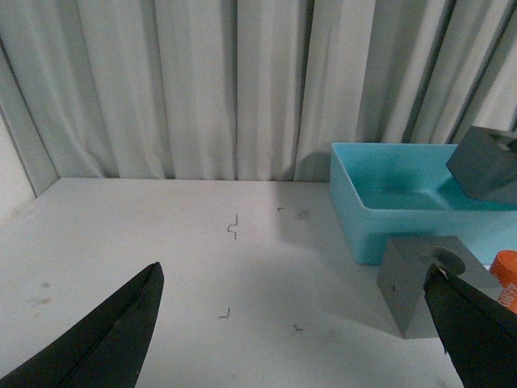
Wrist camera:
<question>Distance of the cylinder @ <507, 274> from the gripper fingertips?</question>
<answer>15.0 inches</answer>
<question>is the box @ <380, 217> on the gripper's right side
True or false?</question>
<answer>True</answer>
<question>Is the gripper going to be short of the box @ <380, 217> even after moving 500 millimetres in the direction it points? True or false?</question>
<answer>False</answer>
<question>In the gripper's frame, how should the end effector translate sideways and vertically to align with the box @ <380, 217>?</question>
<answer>Right by 6.0 inches, down by 6.5 inches</answer>
